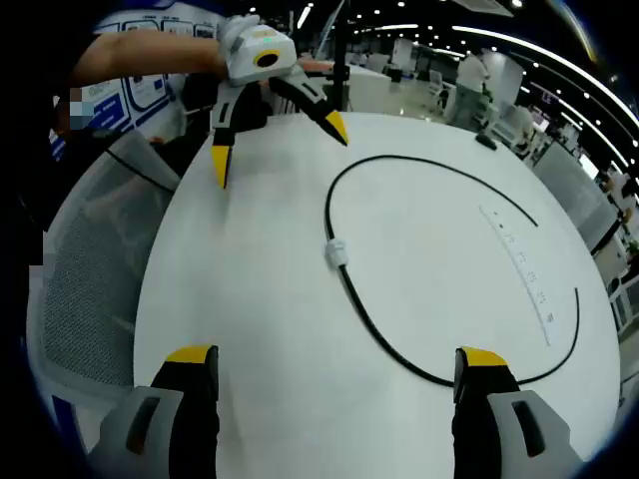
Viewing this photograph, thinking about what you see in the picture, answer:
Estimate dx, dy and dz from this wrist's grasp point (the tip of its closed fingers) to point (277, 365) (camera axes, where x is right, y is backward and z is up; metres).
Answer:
(-0.052, -0.054, -0.053)

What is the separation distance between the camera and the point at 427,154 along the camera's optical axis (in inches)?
19.33

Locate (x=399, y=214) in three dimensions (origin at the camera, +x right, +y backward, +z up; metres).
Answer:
(0.118, -0.324, 0.054)

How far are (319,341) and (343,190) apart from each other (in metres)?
0.250

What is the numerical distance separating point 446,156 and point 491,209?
0.228 metres

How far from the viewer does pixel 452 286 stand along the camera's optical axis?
243 millimetres

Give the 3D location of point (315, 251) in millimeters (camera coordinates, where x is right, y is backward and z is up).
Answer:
(-15, -268, -6)

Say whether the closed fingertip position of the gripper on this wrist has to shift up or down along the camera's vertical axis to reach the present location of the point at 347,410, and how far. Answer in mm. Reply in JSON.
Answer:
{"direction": "down", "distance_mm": 91}

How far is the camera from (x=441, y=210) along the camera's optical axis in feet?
1.117

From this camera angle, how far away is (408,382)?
0.171 m

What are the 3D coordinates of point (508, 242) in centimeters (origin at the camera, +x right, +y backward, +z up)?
(35.9, -30.4, 0.9)

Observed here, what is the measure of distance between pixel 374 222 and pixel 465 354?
9.53 inches

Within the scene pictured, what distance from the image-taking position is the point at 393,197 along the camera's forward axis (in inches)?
13.83

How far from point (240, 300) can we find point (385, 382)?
0.584ft

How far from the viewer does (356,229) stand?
0.297 metres

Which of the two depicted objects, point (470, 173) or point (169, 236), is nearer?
point (169, 236)

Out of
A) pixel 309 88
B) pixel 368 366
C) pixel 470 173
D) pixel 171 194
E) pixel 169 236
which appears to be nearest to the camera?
pixel 368 366

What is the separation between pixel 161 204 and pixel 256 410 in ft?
1.236

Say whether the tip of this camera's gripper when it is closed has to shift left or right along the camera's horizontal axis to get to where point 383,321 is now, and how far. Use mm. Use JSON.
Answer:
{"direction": "right", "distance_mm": 58}

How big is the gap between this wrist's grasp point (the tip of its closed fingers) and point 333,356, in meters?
0.078

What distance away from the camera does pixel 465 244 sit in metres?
0.292

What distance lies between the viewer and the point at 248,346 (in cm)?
18.8

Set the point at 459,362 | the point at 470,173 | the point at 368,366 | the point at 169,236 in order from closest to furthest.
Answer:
the point at 459,362, the point at 368,366, the point at 169,236, the point at 470,173

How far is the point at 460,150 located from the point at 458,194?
335 millimetres

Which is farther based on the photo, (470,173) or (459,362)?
(470,173)

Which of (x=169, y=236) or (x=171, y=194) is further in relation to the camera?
(x=171, y=194)

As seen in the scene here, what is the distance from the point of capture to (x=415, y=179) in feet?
1.308
